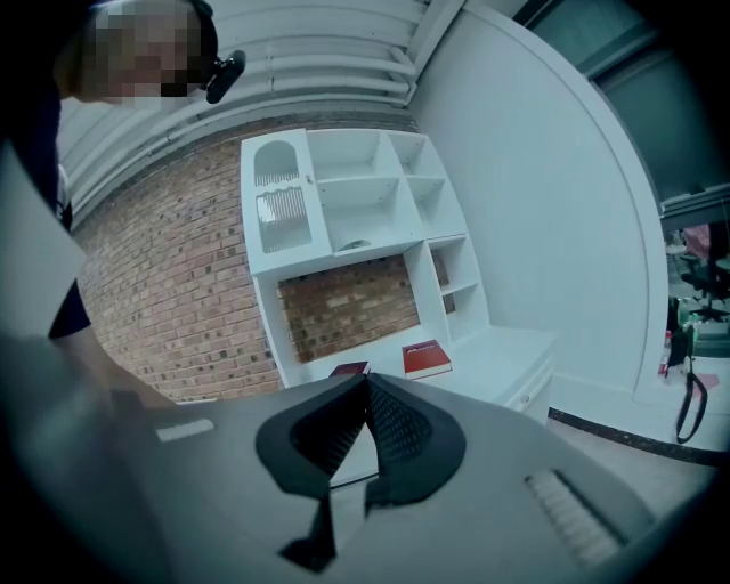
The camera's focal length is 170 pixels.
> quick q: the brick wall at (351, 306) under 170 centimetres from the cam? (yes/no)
Yes
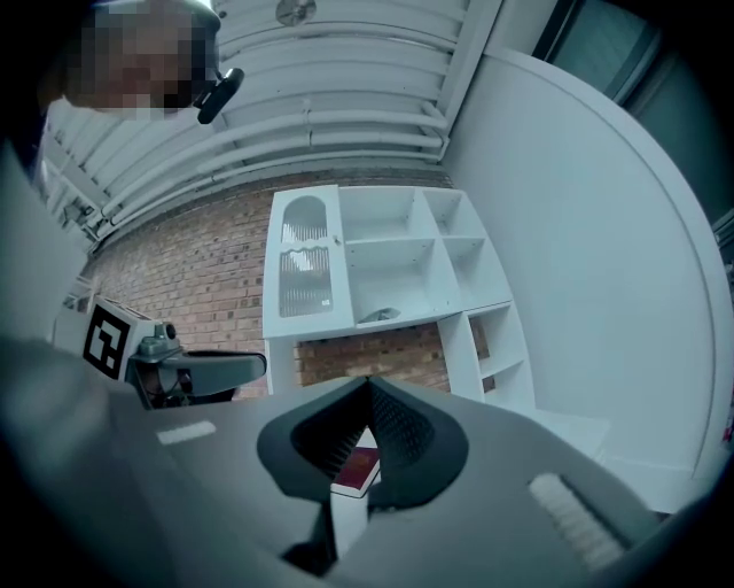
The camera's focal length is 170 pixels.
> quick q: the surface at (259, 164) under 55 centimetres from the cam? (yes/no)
No
